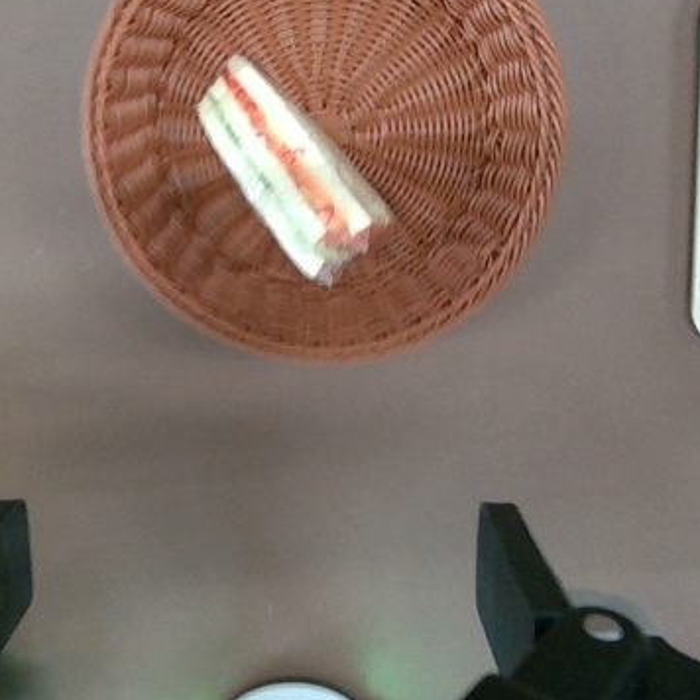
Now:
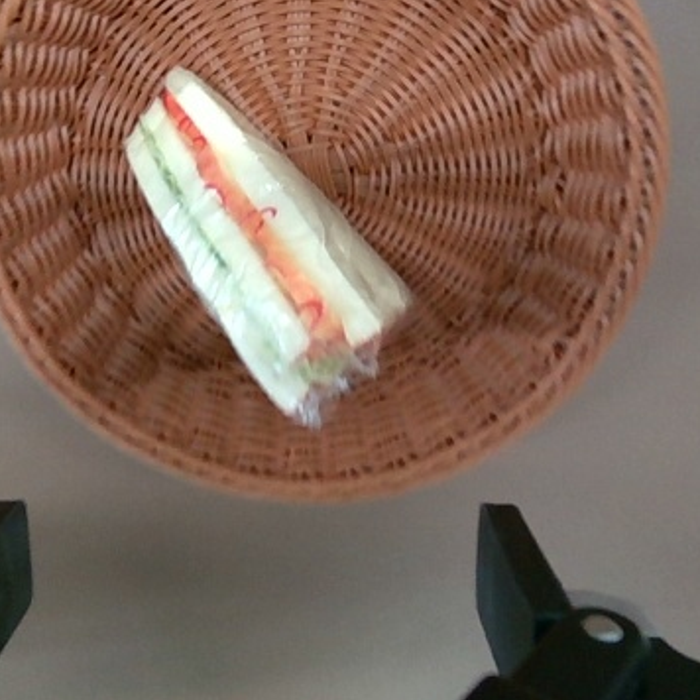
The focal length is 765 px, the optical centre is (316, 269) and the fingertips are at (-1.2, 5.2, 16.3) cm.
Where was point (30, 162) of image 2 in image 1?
[132, 118]
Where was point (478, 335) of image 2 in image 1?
[441, 248]
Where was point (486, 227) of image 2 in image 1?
[447, 171]
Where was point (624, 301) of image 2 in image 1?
[538, 222]
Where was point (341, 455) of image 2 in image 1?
[342, 330]
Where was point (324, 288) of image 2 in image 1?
[335, 197]
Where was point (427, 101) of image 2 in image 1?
[406, 81]
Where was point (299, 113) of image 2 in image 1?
[318, 87]
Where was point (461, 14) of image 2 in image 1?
[430, 21]
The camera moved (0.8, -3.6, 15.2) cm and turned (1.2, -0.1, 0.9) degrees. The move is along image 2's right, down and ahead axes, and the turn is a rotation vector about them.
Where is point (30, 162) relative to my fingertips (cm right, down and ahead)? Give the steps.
In image 1: (132, 118)
Lens distortion: small
Without the rotation = (132, 118) rotated by (-1.2, 0.1, -0.9) degrees = (132, 138)
Parallax in x = 132 - 30 = 102 px
Pixels from centre = 132 - 316 = -184 px
Depth = (focal length × move right - pixels from centre × move ahead) / parallax = (765 × 0.8 - (-184) × 15.2) / 102 = (612 - (-2796.8)) / 102 = 3408.8 / 102 = 33.4 cm
Right of the camera = (x - centre x) × depth / focal length = (30 - 316) × 33.4 / 765 = -12.5 cm
Down from the camera = (y - centre y) × depth / focal length = (162 - 269) × 33.4 / 765 = -4.7 cm
Offset = (right, down, depth) - fingertips = (-12.5, -4.7, 33.4) - (-1.2, 5.2, 16.3) = (-11.3, -9.9, 17.1) cm
If I closed now, would that point be between the fingertips? no
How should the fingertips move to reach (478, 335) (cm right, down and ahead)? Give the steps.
In image 1: (441, 248)
Lens distortion: small
Without the rotation = (441, 248) rotated by (-1.2, 0.1, -0.9) degrees = (442, 262)
Parallax in y = 262 - 335 = -73 px
Pixels from centre = 262 - 269 = -7 px
Depth = (focal length × move down - pixels from centre × move ahead) / parallax = (765 × (-3.6) - (-7) × 15.2) / (-73) = (-2754 - (-106.4)) / (-73) = -2647.6 / (-73) = 36.3 cm
Right of the camera = (x - centre x) × depth / focal length = (478 - 316) × 36.3 / 765 = 7.7 cm
Down from the camera = (y - centre y) × depth / focal length = (335 - 269) × 36.3 / 765 = 3.1 cm
Offset = (right, down, depth) - fingertips = (7.7, 3.1, 36.3) - (-1.2, 5.2, 16.3) = (8.9, -2.1, 20.0) cm
If I closed now, would that point be between the fingertips? no
